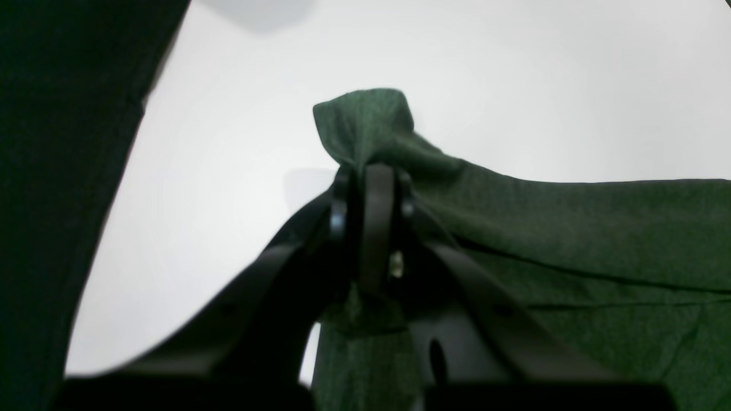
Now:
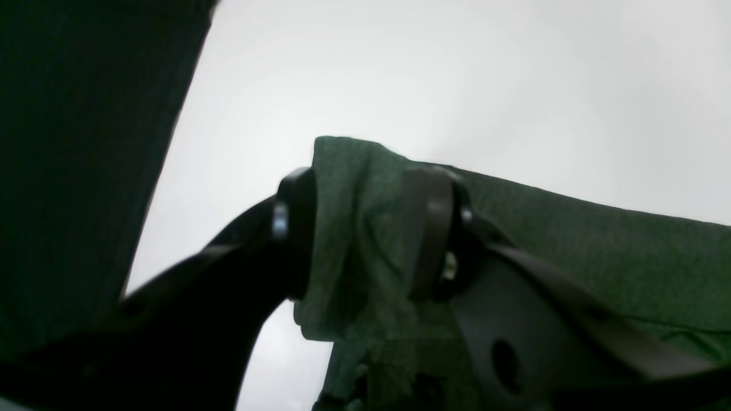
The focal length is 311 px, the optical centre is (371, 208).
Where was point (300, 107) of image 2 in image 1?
[245, 184]
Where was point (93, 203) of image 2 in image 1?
[14, 317]
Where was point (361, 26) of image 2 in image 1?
[303, 98]
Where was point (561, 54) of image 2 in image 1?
[502, 105]
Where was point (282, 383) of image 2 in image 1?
out of view
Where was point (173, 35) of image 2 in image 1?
[108, 124]
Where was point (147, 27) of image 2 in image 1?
[79, 119]
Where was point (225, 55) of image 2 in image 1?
[163, 139]
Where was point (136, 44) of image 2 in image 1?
[67, 137]
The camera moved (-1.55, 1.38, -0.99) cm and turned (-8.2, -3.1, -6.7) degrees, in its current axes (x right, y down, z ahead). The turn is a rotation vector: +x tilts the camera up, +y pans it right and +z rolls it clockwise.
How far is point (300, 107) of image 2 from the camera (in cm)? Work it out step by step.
Match in image 1: (245, 184)
Lens distortion: small
Corrected for the turn = (245, 184) rotated by (8.2, 3.1, 6.7) degrees = (268, 126)
Disparity in x = 268 − 300 = -32 px
Pixels from centre = 268 − 371 = -103 px
Depth = (focal length × move right − pixels from centre × move ahead) ÷ disparity = (311 × (-1.55) − (-103) × (-0.99)) ÷ (-32) = (-482.05 − 101.97) ÷ (-32) = -584.02 ÷ (-32) = 18.3 cm
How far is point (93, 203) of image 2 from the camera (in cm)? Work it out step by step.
Match in image 1: (14, 317)
Lens distortion: too large to triangulate
Depth by eye ≈ 17.4 cm
